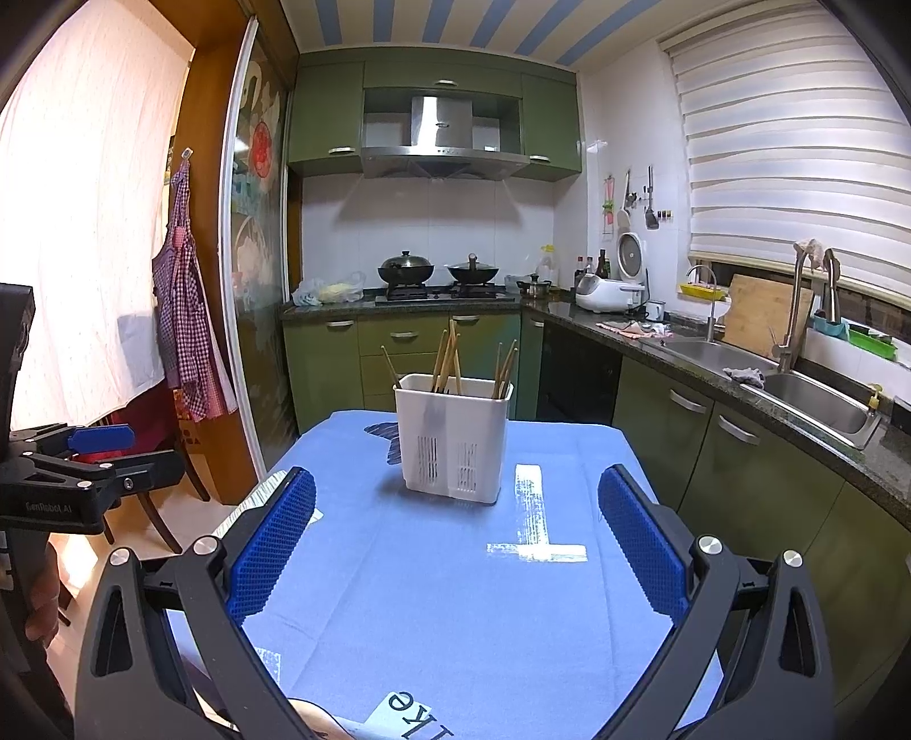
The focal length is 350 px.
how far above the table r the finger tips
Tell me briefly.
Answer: The drop is 23.9 cm.
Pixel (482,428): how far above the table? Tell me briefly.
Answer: It's 12.0 cm up.
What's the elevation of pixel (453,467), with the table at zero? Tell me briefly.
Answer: Its height is 5.5 cm.
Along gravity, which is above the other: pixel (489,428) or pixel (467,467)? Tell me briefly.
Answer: Pixel (489,428) is higher.
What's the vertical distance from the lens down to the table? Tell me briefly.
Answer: The camera is at 31.6 cm.
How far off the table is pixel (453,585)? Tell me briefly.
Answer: It's 0.0 cm up.
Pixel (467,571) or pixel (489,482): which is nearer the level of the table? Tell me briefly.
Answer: Pixel (467,571) is lower.
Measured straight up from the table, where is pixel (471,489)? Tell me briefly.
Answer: It's 2.4 cm up.
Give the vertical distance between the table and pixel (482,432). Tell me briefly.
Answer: Its height is 11.5 cm.
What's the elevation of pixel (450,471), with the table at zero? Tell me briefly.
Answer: Its height is 4.8 cm.
